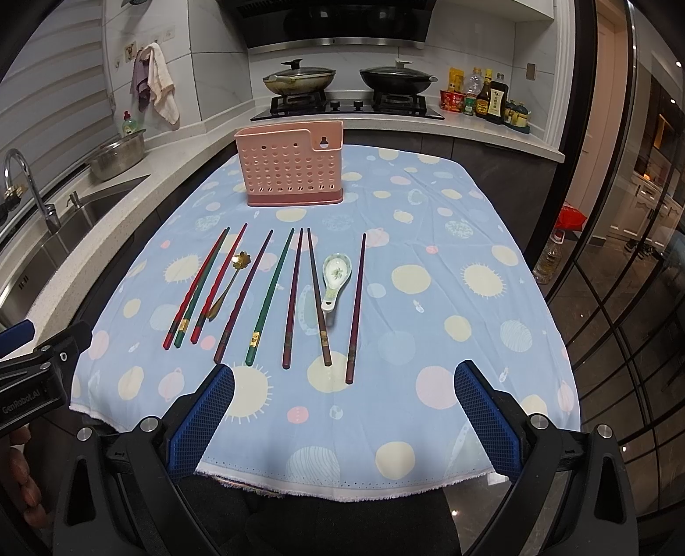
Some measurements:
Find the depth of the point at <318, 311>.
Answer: 31.0 centimetres
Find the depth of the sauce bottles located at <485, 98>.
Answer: 97.3 centimetres
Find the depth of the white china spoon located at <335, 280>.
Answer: 34.2 centimetres
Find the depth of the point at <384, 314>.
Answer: 30.6 centimetres
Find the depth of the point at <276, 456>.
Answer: 19.1 centimetres
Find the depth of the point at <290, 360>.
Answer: 26.3 centimetres
